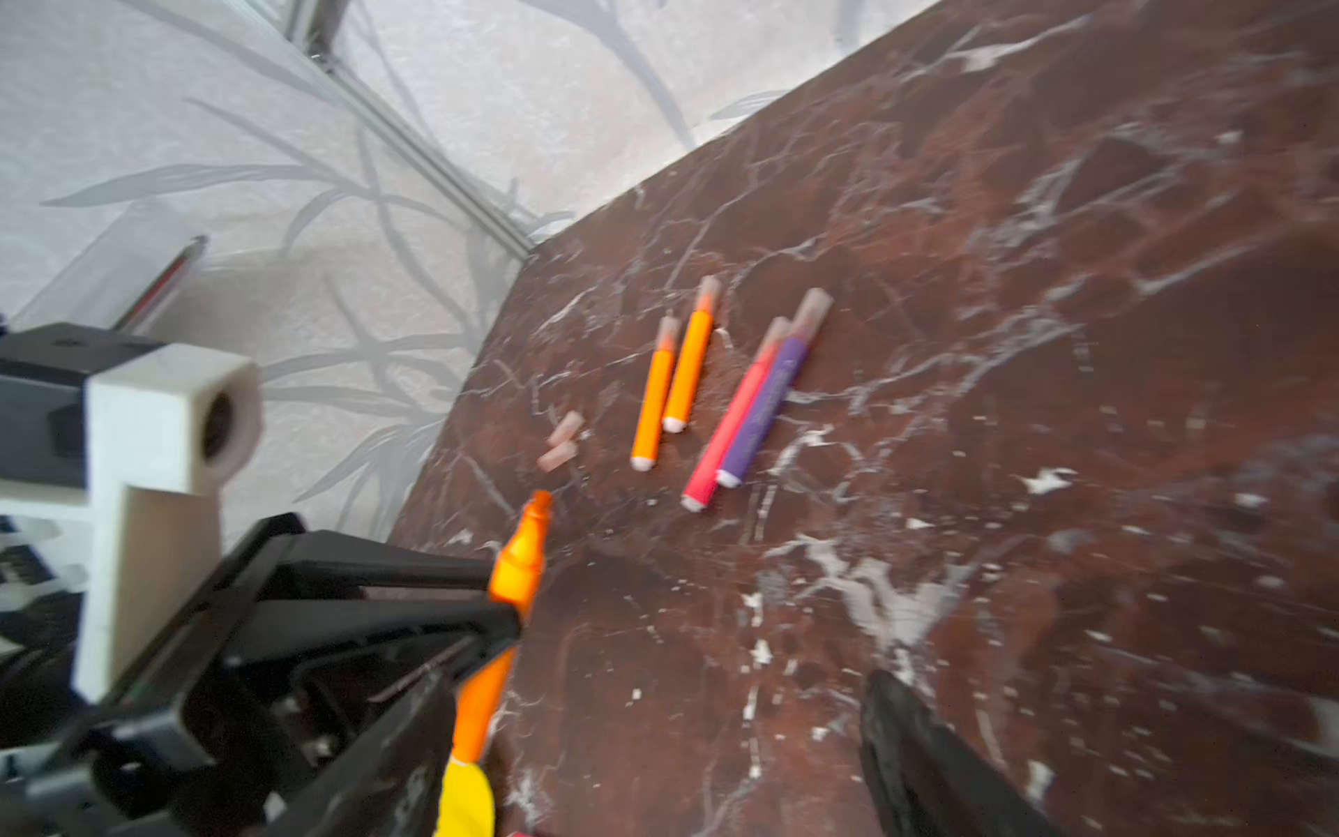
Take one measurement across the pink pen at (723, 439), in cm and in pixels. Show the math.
Actual size ≈ 13.5 cm
Edges: (689, 509), (785, 318)
Size in the image = sqrt((785 - 689)^2 + (509 - 318)^2) = 214 px
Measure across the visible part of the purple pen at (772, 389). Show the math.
Actual size ≈ 13.5 cm
Edges: (724, 487), (822, 291)
Size in the image = sqrt((822 - 724)^2 + (487 - 291)^2) = 219 px
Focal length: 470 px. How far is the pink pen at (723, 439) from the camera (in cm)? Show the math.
Distance = focal length * actual size / size in the image = 470 * 13.5 / 214 = 29.6 cm
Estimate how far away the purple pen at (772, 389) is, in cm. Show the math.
Distance = focal length * actual size / size in the image = 470 * 13.5 / 219 = 29.0 cm
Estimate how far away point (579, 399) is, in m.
0.47
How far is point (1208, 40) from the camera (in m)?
0.23
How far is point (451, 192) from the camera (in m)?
0.78
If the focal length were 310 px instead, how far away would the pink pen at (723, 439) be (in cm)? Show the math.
Distance = focal length * actual size / size in the image = 310 * 13.5 / 214 = 19.6 cm
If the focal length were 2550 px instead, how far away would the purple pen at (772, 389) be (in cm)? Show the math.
Distance = focal length * actual size / size in the image = 2550 * 13.5 / 219 = 157.2 cm
